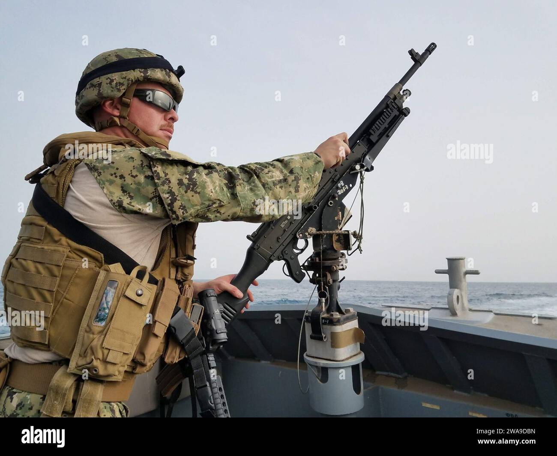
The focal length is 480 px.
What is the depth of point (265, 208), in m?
1.14
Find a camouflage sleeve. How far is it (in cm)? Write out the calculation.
Pixel: (206, 186)
Opposite edges: (97, 181), (316, 189)
Size in pixels = √((316 − 97)² + (189 − 181)²) = 219 px
Physical size ≈ 49.1 cm
Distance = focal length × physical size ÷ size in pixels = 480 × 49.1 ÷ 219 = 107.6 cm
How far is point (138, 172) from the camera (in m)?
1.05
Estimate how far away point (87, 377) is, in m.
1.03
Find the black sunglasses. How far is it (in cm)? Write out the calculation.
Pixel: (156, 98)
Opposite edges: (135, 90), (177, 106)
Size in pixels = √((177 − 135)² + (106 − 90)²) = 45 px
Physical size ≈ 12.2 cm
Distance = focal length × physical size ÷ size in pixels = 480 × 12.2 ÷ 45 = 130.1 cm
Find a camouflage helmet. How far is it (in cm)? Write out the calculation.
Pixel: (122, 81)
Opposite edges: (75, 96), (181, 66)
Size in pixels = √((181 − 75)² + (96 − 66)²) = 110 px
Physical size ≈ 29.2 cm
Distance = focal length × physical size ÷ size in pixels = 480 × 29.2 ÷ 110 = 127.4 cm
